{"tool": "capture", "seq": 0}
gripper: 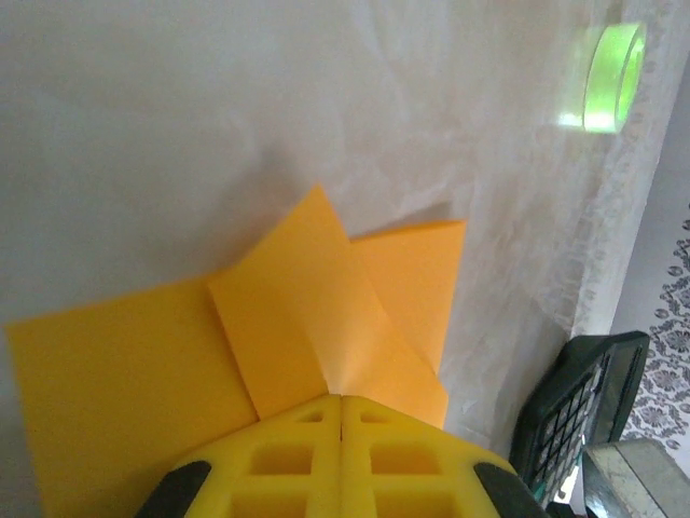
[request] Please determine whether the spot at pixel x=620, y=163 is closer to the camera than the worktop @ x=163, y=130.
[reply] No.
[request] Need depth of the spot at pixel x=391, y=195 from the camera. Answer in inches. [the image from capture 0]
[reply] 3.6 inches.
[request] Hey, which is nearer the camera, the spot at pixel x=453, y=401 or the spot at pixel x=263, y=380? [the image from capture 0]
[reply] The spot at pixel x=263, y=380 is closer.
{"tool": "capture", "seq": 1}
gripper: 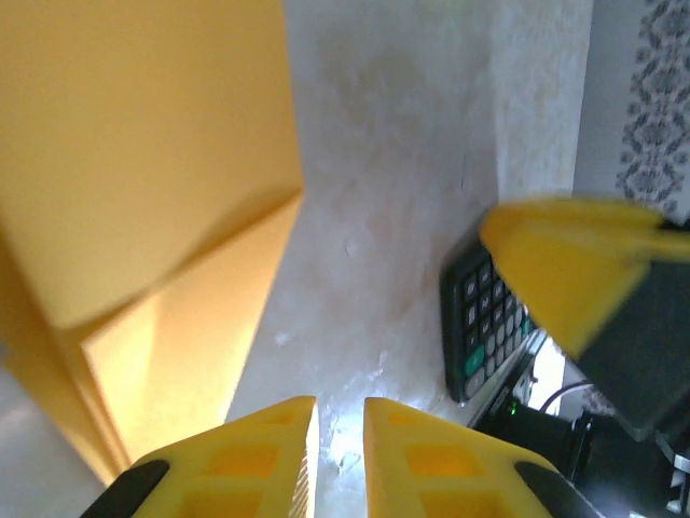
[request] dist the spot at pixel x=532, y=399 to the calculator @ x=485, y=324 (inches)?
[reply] It comes to 12.0 inches.
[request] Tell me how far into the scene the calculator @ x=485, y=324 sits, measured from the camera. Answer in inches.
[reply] It's 11.8 inches away.
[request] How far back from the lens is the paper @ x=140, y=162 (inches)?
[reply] Maybe 4.4 inches.
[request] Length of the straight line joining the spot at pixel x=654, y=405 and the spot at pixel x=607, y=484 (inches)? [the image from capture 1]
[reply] Somewhere around 11.1 inches.
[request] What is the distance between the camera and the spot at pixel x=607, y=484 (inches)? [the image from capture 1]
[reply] About 13.2 inches from the camera.
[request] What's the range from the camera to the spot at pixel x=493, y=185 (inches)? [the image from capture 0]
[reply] It's 5.2 inches away.
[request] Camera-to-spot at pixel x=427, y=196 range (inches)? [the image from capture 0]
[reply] Roughly 4.1 inches.
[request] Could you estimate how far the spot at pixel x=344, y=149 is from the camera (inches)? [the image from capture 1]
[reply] 6.9 inches from the camera.
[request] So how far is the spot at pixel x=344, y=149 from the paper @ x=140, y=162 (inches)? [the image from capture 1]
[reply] 3.4 inches or so.
